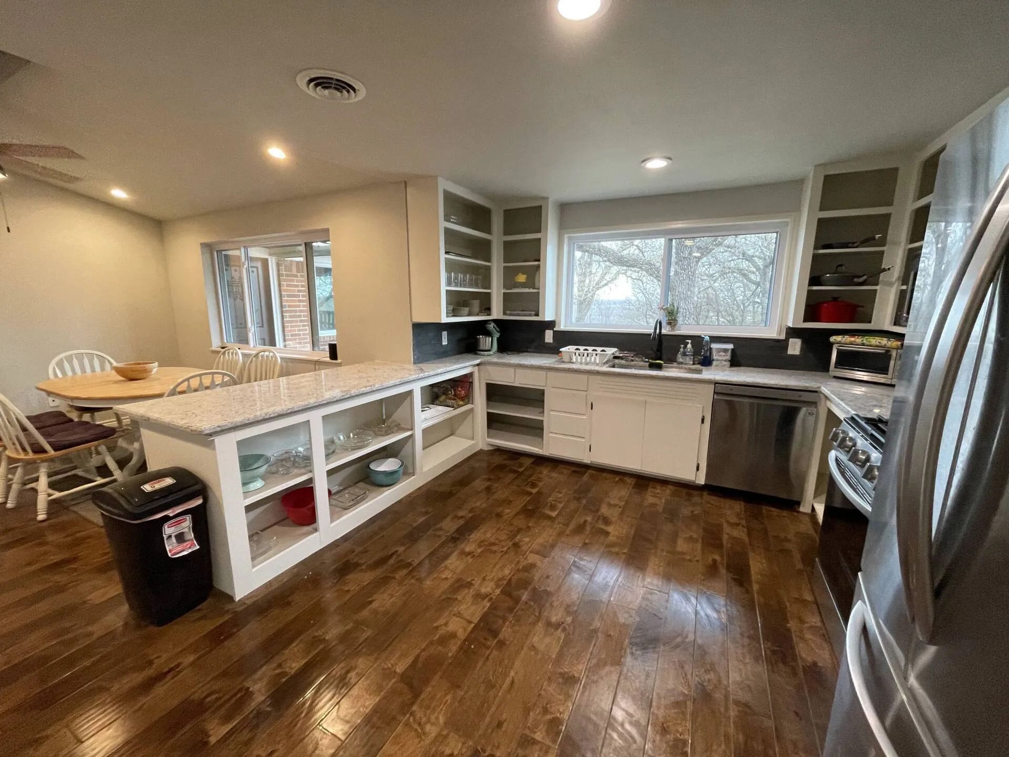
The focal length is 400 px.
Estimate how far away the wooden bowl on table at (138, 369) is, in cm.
301.8
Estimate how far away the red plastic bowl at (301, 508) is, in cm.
223.6
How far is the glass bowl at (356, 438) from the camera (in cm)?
259.6
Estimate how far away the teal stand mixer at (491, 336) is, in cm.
378.9
